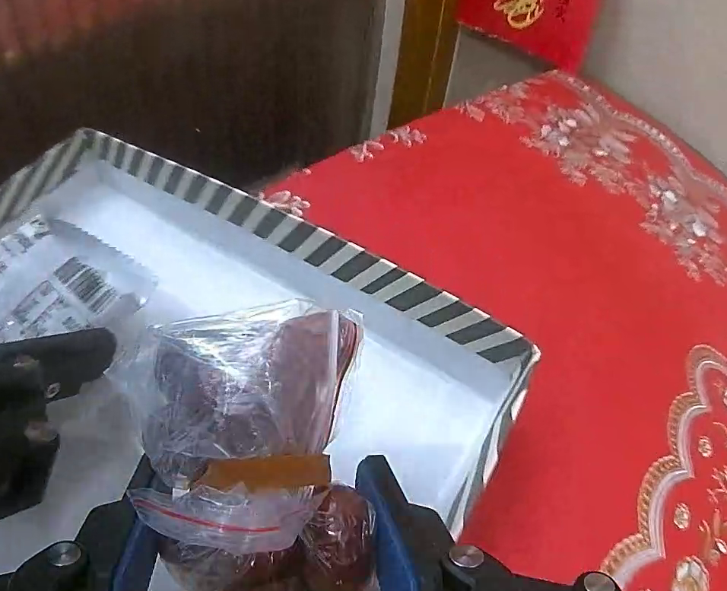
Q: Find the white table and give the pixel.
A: not in view
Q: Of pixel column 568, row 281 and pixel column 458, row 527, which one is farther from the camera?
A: pixel column 568, row 281
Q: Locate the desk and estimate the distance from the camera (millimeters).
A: column 611, row 331, 213 mm
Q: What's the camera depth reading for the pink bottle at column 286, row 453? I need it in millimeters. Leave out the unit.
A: not in this picture
